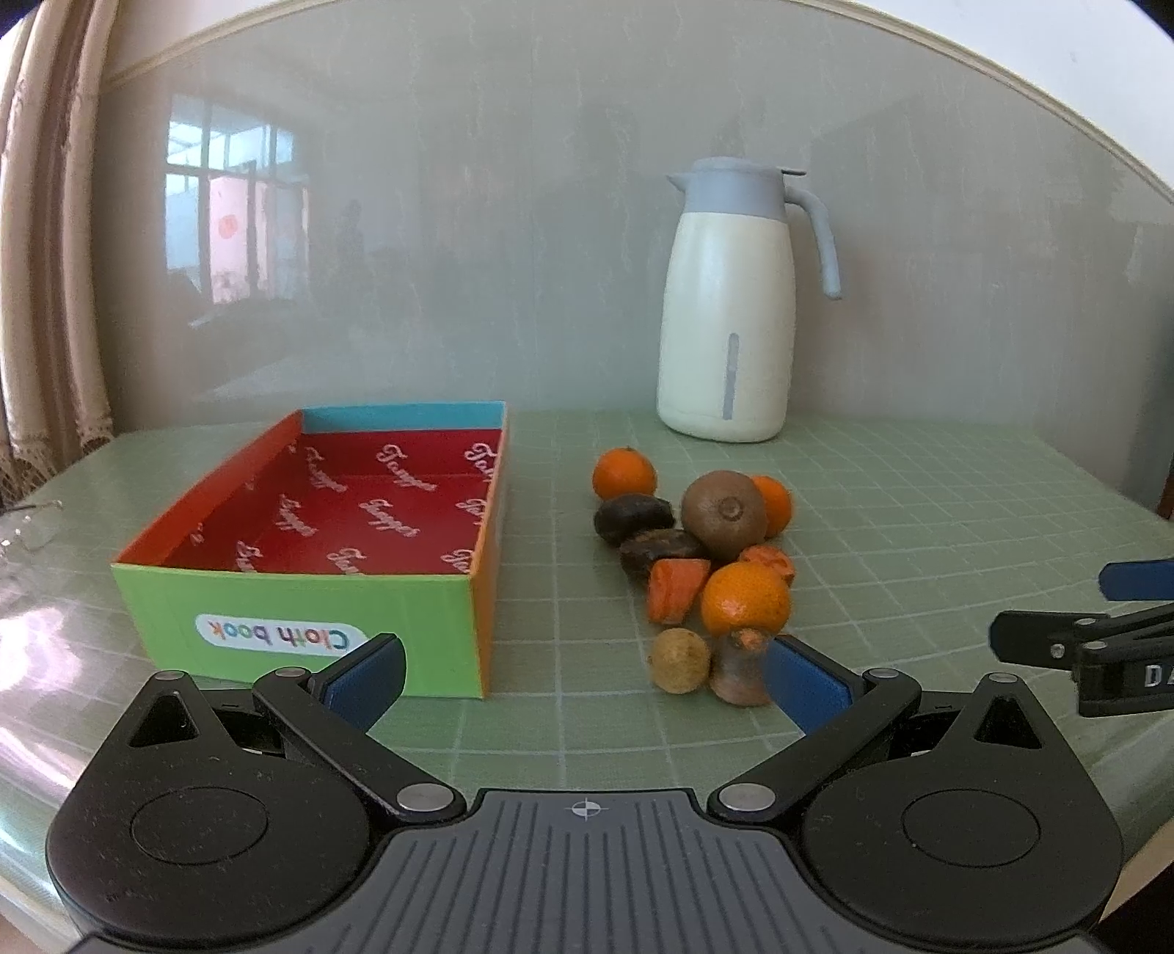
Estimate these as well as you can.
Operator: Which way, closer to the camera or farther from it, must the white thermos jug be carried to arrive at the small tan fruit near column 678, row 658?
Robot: closer
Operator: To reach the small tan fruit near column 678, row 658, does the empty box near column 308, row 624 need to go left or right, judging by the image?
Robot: right
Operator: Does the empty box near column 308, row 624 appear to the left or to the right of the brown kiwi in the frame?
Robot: left
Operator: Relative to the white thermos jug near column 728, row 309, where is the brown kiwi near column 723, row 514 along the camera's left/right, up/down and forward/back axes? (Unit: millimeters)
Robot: left by 54 millimetres, down by 175 millimetres and back by 176 millimetres
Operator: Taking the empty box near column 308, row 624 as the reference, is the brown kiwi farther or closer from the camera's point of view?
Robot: farther
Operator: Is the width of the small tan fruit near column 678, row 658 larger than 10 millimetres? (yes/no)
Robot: yes
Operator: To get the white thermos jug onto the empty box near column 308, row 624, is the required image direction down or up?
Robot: down
